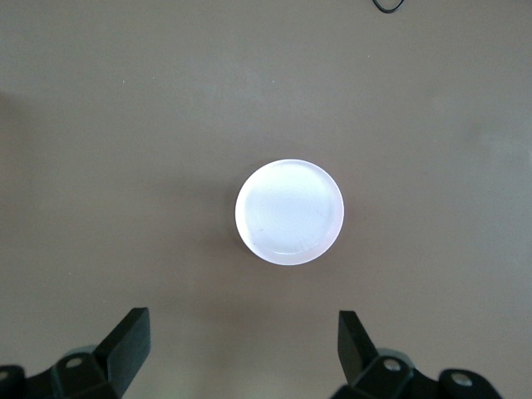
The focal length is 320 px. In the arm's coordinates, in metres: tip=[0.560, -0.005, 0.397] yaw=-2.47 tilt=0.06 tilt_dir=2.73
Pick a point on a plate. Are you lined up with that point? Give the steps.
Plate: at (288, 209)
Going straight down, the gripper lands at: (253, 197)
Gap right in the image ~ 0.062 m
Gap up in the image ~ -0.024 m
Image right, in the arm's axes = (cos(yaw), sin(yaw)) = (cos(-2.47), sin(-2.47)) = (-0.783, -0.622)
Image up, in the arm's axes = (-sin(yaw), cos(yaw)) = (0.622, -0.783)
Move = gap right * image right + gap up * image up = 0.062 * (-0.783, -0.622) + (-0.024) * (0.622, -0.783) = (-0.063, -0.020) m
Goal = tip + move = (0.560, -0.005) + (-0.063, -0.020) = (0.497, -0.025) m
Length of the move = sqrt((-0.063)**2 + (-0.020)**2) = 0.066 m
Lined up (within 0.02 m)? 0.066 >= 0.02, so no
